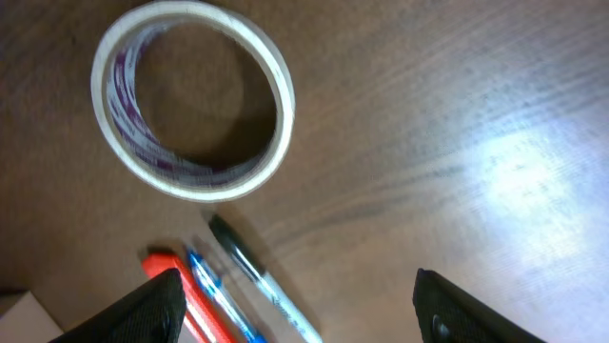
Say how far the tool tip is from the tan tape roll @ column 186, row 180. It's 9.5 centimeters.
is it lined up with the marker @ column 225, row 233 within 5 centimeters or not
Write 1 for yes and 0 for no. 0
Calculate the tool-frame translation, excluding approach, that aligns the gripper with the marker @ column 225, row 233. The gripper should go 4.9 centimeters left and 4.6 centimeters down.
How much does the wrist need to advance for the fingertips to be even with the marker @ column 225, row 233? About 8.8 centimeters along the axis.
